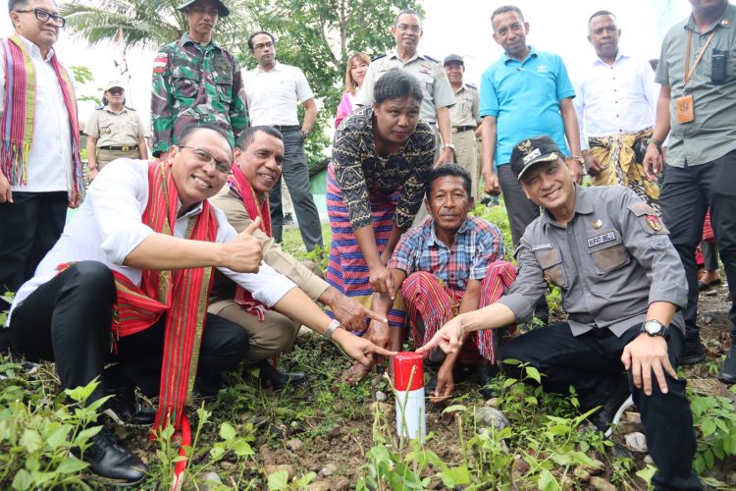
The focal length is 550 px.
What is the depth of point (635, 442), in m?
2.74
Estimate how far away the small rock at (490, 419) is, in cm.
268.8
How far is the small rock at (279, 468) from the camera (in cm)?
241.4
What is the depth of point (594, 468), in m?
2.47
